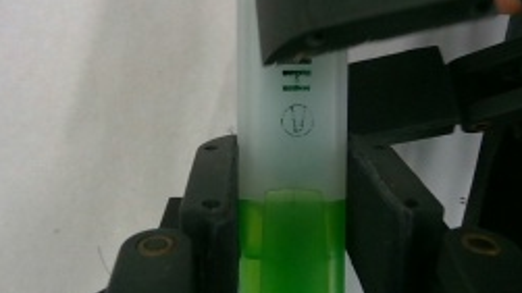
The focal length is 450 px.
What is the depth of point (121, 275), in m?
0.061
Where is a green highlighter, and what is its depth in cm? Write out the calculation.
Position in the image: (292, 94)
Edge pixels: (240, 134), (346, 134)
Span in the image = 346 - 240 = 106 px
True span ≈ 2.0 cm
Depth = focal length · true span / span in the image = 450 · 2.0 / 106 = 8.5 cm
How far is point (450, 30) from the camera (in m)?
0.180
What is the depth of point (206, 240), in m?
0.071
